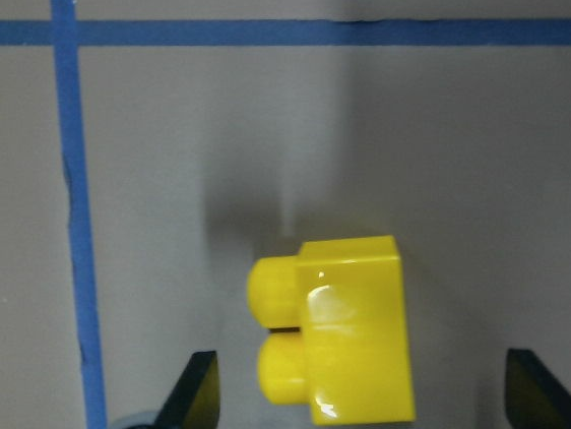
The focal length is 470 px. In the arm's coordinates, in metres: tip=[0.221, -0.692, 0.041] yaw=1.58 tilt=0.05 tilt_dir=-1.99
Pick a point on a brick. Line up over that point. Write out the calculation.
Brick: at (341, 332)
Spot straight below the gripper: (363, 348)
Offset right in the picture ≈ -0.008 m
Offset up in the picture ≈ 0.007 m
Picture right, in the arm's axes = (cos(yaw), sin(yaw)) = (cos(1.58), sin(1.58)) = (-0.009, 1.000)
Picture up, in the arm's axes = (-sin(yaw), cos(yaw)) = (-1.000, -0.009)
Move = offset right × picture right + offset up × picture up = -0.008 × (-0.009, 1.000) + 0.007 × (-1.000, -0.009) = (-0.007, -0.008) m
Goal = tip + move = (0.221, -0.692) + (-0.007, -0.008) = (0.214, -0.700) m
Length of the move = √((-0.007)² + (-0.008)²) = 0.011 m
Lined up before moving (within 0.02 m)? 0.011 < 0.02, so yes
